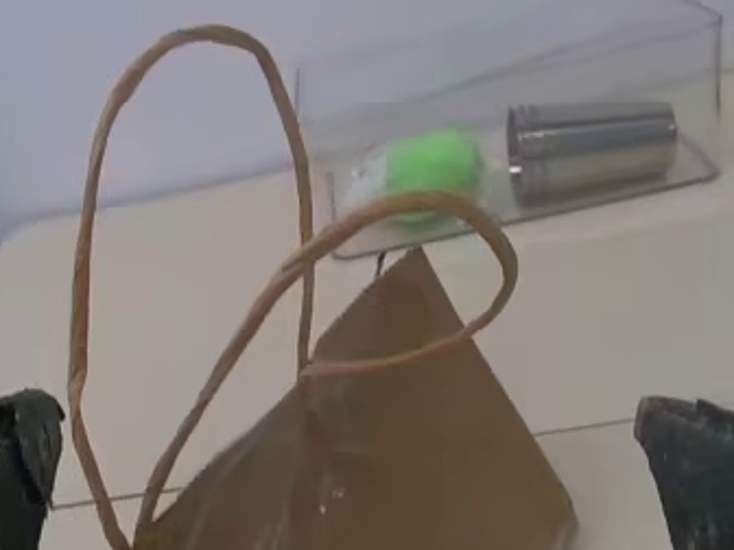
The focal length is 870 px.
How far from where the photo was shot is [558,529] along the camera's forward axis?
0.289 m

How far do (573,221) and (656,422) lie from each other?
44.5 centimetres

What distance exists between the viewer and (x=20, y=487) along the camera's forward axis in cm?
8.6

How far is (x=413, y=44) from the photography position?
2.224 feet

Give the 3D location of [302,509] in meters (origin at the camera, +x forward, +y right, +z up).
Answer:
(0.218, -0.017, -0.061)

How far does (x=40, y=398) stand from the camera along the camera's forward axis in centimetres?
9.4

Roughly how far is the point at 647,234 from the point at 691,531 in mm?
428

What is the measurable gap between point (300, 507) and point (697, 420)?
144 millimetres

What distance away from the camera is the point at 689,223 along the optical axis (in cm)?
49.8

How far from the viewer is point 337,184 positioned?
569 mm

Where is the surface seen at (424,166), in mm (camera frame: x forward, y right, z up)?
(546, 34, 66)

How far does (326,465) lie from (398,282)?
2.27 inches

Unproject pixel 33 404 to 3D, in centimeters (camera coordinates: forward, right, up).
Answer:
(9.2, -3.7, -1.4)

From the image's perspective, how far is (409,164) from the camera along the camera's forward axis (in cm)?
54.8

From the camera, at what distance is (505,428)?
0.911 ft

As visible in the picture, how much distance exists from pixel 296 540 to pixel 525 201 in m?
0.366

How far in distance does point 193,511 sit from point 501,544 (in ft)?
0.360

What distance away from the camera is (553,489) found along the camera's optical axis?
0.290 meters
